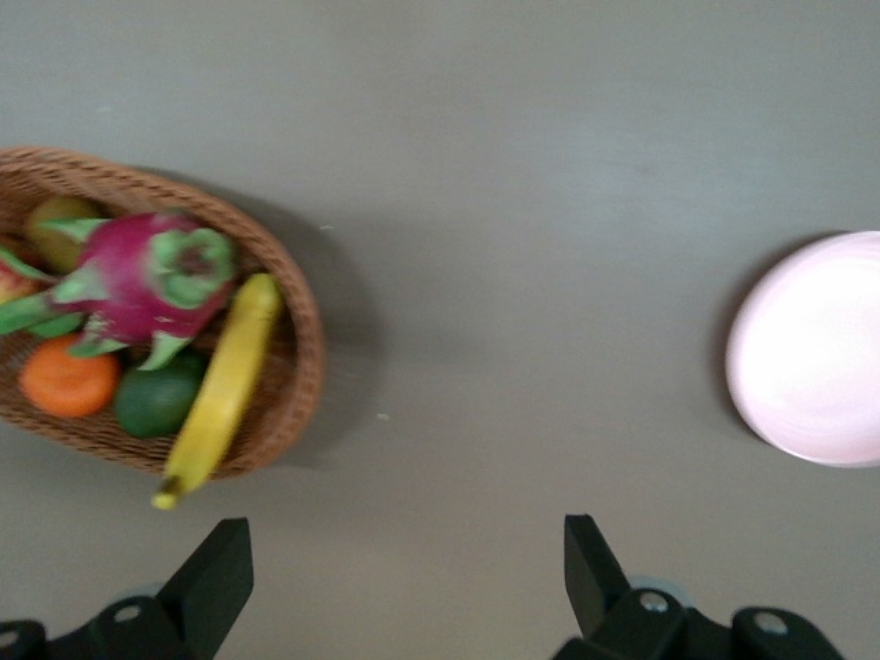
(1) In photo terms, if a rope tied to the green fruit at [154, 399] is pulled rightwards, does the green fruit at [154, 399] move toward the centre or away from the centre?
Solution: Toward the centre
(2) A vertical line starts at the photo's centre and slides sideways. To cross the green fruit at [154, 399] before reaching a side edge, which way should it slide, right or left?
Solution: Left
